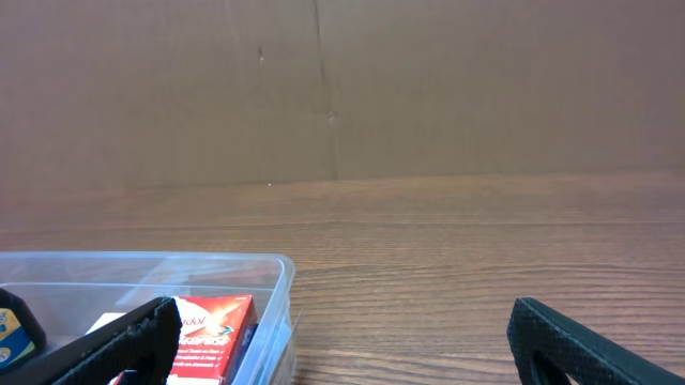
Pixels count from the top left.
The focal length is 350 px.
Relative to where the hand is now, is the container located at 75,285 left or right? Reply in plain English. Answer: Measured against the claw, the container located at 75,285 lies left.
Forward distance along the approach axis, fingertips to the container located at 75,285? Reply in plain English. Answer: Only counting the approach direction, the container located at 75,285 is forward of the fingertip plane by 184 mm.
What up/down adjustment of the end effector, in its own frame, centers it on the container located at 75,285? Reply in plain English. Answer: The TCP, moving up or down in gripper coordinates to center on the container located at 75,285, needs to go 144 mm down.
